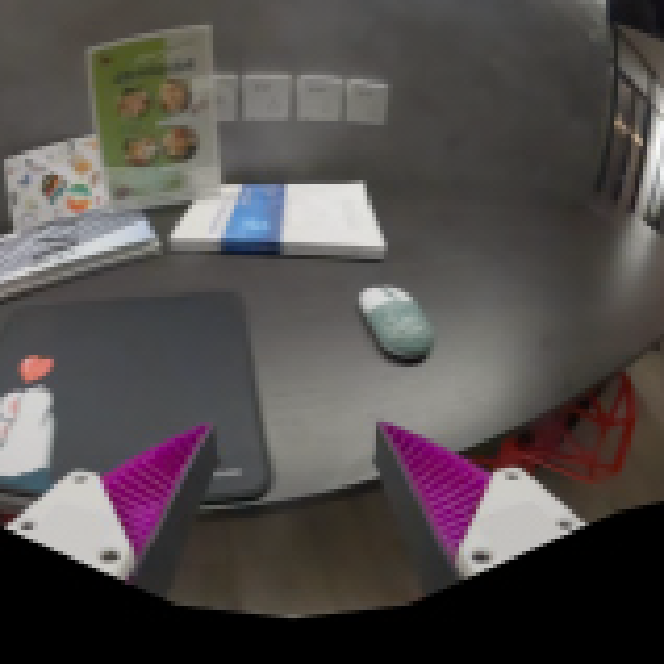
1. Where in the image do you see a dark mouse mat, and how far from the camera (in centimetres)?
(x=110, y=390), 27.8 centimetres
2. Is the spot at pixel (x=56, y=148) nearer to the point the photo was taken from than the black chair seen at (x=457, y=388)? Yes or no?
not in this picture
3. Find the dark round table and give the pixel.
(x=286, y=386)
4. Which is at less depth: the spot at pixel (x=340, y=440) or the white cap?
not found
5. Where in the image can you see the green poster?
(x=152, y=106)
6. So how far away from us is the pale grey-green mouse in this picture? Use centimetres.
35.2 centimetres
